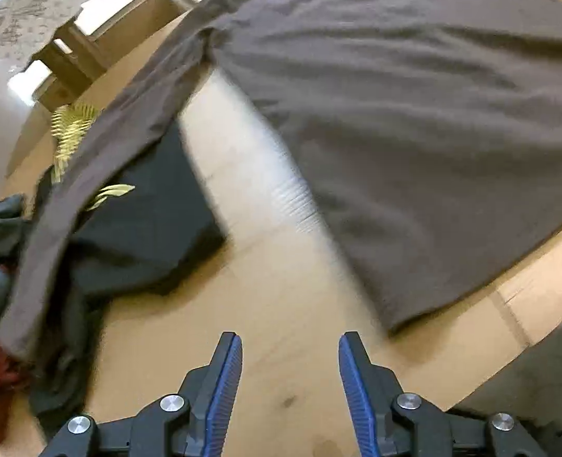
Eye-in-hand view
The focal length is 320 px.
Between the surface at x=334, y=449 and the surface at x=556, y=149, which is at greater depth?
The surface at x=556, y=149

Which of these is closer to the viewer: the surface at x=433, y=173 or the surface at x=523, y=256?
The surface at x=523, y=256

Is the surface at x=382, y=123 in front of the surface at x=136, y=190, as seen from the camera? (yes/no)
Yes

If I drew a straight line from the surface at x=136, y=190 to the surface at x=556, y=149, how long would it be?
12.1 in

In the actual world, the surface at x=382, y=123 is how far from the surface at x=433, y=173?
1.8 in

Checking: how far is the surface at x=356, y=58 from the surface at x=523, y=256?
7.8 in

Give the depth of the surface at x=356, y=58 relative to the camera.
9.3 in

